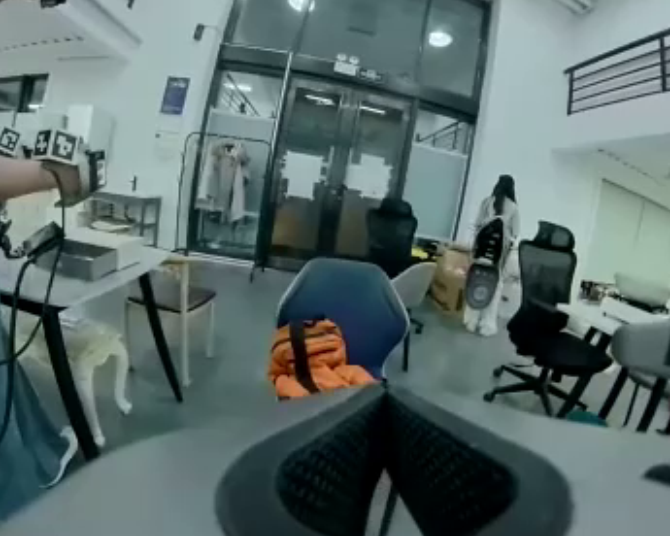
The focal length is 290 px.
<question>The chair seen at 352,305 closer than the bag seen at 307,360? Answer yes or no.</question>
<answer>no</answer>
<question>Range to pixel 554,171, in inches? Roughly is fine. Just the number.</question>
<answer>132</answer>
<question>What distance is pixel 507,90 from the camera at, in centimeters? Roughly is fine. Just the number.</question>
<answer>310</answer>
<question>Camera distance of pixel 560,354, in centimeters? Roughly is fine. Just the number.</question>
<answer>131</answer>
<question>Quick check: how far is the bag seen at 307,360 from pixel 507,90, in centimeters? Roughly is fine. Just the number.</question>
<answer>421</answer>
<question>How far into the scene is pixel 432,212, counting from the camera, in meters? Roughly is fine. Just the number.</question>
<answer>3.80</answer>
